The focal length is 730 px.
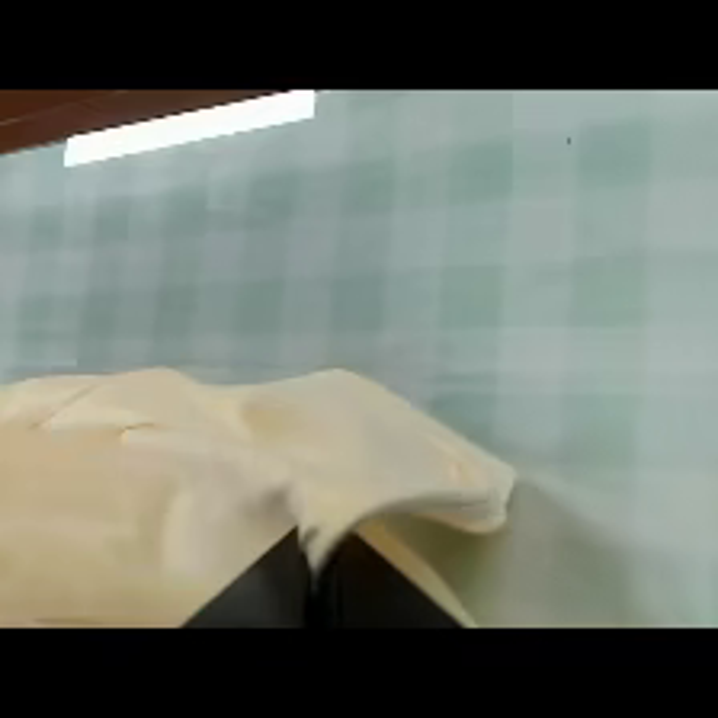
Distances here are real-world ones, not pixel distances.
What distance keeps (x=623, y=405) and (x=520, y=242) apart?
0.118 metres

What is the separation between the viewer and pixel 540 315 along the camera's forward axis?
1.449 ft

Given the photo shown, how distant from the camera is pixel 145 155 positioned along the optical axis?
0.616 metres

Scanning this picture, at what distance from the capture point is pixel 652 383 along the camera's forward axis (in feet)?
1.331

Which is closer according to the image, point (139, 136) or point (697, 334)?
point (697, 334)

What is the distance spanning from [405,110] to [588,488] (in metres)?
0.280

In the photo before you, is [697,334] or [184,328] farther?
[184,328]

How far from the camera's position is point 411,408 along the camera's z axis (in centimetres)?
46.5

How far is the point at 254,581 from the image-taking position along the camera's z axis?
5.95 inches

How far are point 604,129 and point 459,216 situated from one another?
9.6 centimetres

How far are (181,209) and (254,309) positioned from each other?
4.60 inches

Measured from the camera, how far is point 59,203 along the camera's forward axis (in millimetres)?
661

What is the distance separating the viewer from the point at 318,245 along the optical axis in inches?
20.63

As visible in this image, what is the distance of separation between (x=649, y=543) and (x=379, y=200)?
27.6 cm

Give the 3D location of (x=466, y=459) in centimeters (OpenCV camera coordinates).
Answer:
(9.1, 3.6, 43.3)

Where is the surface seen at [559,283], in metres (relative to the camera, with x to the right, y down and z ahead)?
(0.148, -0.069, 0.439)

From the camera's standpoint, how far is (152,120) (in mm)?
619

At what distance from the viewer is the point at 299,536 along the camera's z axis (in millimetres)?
182

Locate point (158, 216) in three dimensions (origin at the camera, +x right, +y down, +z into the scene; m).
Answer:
(-0.125, -0.150, 0.601)

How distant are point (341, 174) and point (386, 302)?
10.4 cm

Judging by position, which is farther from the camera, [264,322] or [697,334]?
[264,322]
